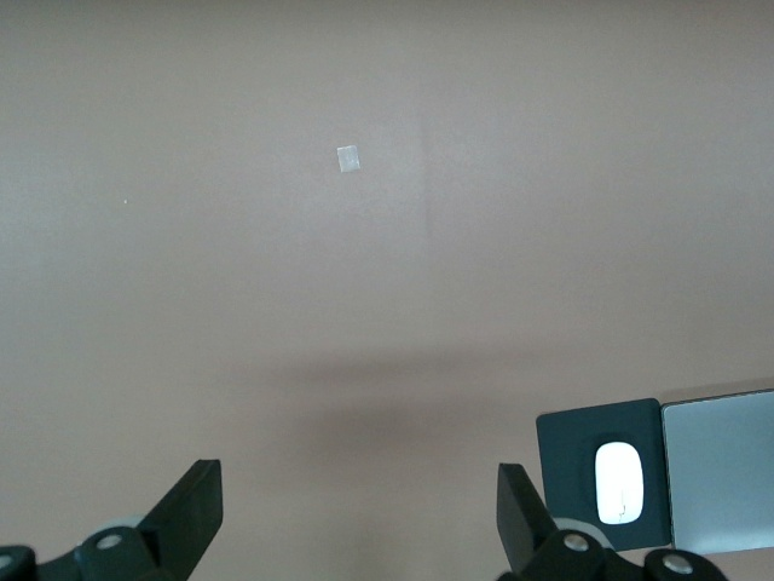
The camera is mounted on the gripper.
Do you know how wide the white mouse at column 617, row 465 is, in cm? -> 6.0 cm
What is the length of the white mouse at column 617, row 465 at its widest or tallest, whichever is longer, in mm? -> 110 mm
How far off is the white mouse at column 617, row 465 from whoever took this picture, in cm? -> 60.3 cm
